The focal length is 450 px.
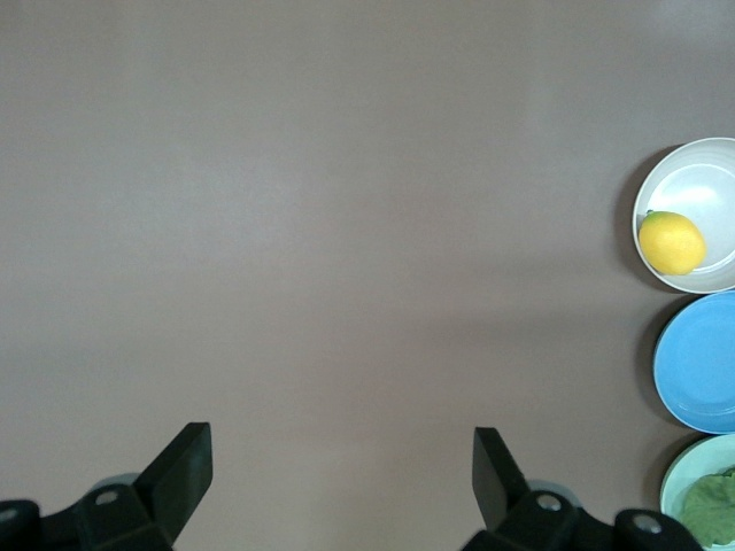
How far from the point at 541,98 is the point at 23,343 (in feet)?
2.541

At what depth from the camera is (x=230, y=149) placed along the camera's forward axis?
580mm

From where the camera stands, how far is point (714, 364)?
23.43 inches

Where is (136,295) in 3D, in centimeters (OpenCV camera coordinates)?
(-32.1, 2.1, 60.4)

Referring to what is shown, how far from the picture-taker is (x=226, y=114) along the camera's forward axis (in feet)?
1.884

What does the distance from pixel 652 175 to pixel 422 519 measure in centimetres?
56.0

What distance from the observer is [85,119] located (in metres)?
0.577

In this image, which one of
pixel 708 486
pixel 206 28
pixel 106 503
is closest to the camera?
pixel 106 503

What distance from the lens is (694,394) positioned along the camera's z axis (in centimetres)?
59.7

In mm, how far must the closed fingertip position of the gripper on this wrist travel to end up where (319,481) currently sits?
524

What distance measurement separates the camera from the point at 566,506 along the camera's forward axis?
0.338 feet

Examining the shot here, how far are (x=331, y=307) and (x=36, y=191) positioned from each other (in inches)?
16.67

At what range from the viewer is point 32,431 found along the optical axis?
24.78 inches

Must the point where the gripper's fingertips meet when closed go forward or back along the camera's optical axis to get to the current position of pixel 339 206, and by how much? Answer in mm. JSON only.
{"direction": "forward", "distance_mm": 423}

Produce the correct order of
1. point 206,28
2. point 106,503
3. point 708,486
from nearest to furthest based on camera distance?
point 106,503, point 206,28, point 708,486

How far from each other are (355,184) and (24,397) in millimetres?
554

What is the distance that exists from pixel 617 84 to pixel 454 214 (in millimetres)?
264

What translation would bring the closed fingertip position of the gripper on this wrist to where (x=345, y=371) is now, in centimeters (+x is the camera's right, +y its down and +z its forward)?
(-2.5, 6.3, 44.9)

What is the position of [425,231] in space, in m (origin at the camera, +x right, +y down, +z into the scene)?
(0.072, -0.065, 0.590)

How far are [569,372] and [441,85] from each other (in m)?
0.421

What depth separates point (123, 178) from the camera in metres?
0.585

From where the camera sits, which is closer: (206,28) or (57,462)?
(206,28)

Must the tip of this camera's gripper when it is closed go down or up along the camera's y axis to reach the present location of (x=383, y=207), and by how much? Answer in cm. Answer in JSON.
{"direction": "up", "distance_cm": 15.9}

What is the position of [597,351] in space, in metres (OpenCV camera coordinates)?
(0.311, 0.098, 0.607)

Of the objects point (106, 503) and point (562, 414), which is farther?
point (562, 414)

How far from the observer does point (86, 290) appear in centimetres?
60.4

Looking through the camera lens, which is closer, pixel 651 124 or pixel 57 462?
pixel 651 124
